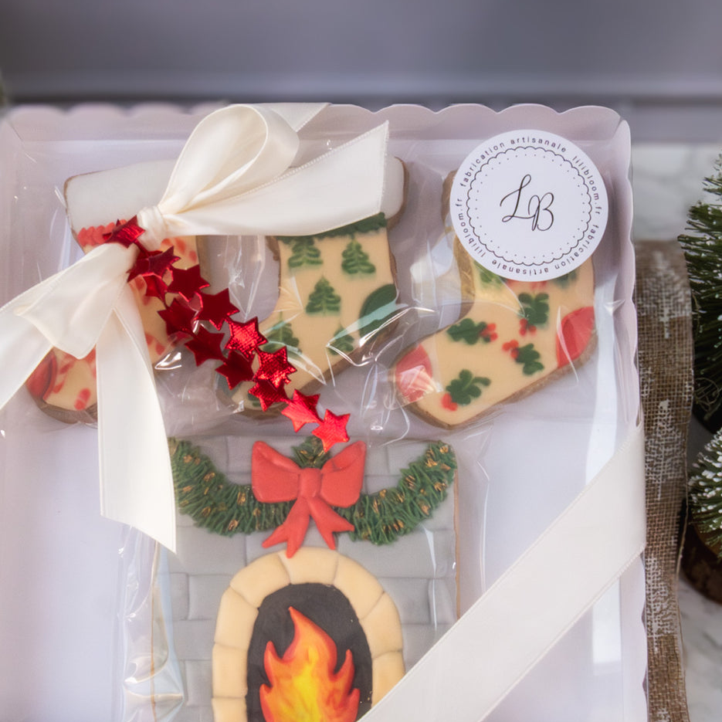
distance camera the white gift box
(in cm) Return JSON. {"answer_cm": 36.4}
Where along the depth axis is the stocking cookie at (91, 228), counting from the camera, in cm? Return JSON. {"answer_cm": 36.3}
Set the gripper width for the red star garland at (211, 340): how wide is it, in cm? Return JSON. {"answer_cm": 1.9}
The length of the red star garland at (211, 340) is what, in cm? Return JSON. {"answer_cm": 9.3}
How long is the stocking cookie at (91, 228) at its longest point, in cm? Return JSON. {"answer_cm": 7.8}
